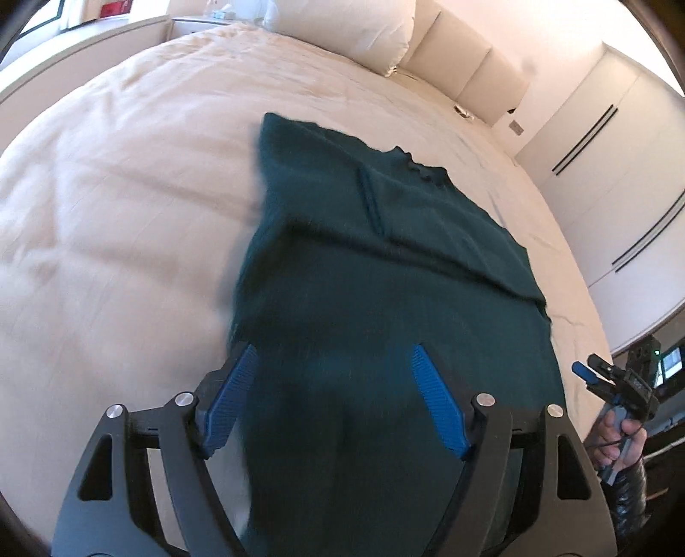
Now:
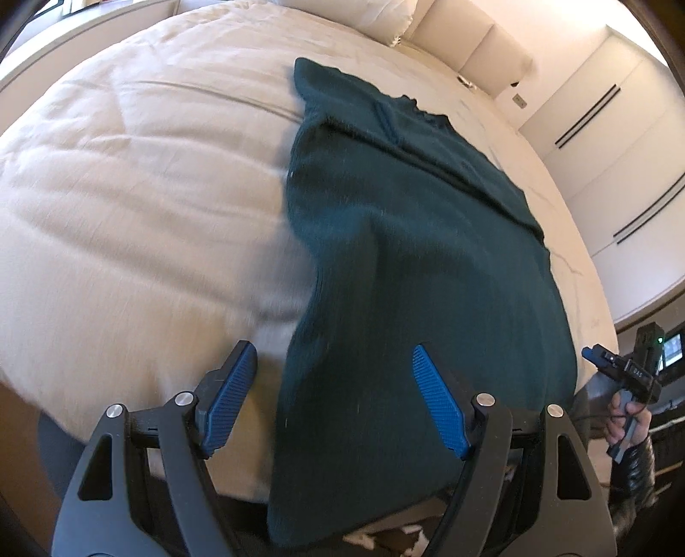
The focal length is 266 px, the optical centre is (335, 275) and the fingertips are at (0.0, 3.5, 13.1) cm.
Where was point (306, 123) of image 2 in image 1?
[260, 235]
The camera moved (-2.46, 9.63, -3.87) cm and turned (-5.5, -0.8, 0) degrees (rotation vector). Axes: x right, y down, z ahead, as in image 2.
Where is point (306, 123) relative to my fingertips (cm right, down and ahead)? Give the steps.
Same point in image 1: (260, 235)
Lens distortion: too large to triangulate
Depth by eye ≈ 21.9 cm
Right of the camera ≈ -2.8 cm
Down from the camera ≈ -14.2 cm
From the fingertips = (right, down, depth) - fingertips = (-2.8, -14.2, 21.9) - (0.0, 3.5, 13.1) = (-2.8, -17.7, 8.8) cm
Between the fingers? no
